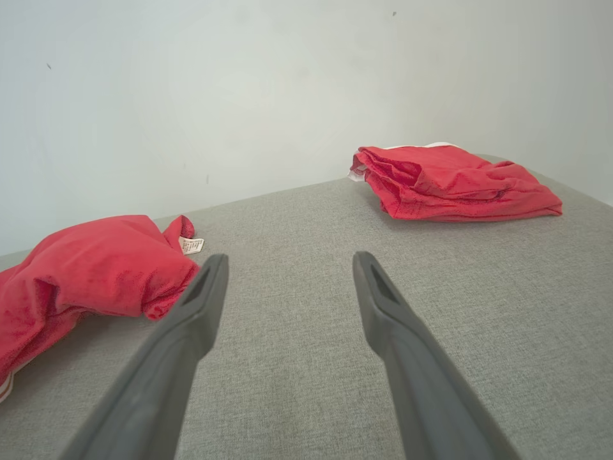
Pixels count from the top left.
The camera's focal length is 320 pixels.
[request] For point x=202, y=252 and point x=195, y=106, whose distance to the camera is larger? Answer in JSON.
[reply] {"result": "point x=195, y=106"}
[request] Could you work out the distance between point x=232, y=122 and point x=68, y=400 (inches)? A rough figure will do. Answer in JSON.
[reply] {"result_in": 19}
[request] How much further from the camera does point x=232, y=122 appear to be than point x=68, y=400 (inches)? A rough figure will do. Answer in JSON.
[reply] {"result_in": 15}
[request] What is the distance between point x=87, y=192 and point x=202, y=252, measured point to point (inches)? A rough figure will do. Answer in JSON.
[reply] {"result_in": 17}
[request] camera to point x=98, y=38 distance pls
Give it in inches. A rough figure will do. Answer in JSON.
[reply] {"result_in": 20}
[request] i need the depth for point x=318, y=337
Give it in inches. A rough figure will do. Answer in JSON.
[reply] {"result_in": 8}
[request] How much is the distance from point x=195, y=106 to point x=98, y=38 (inches)? A rough figure will do. Answer in JSON.
[reply] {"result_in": 7}
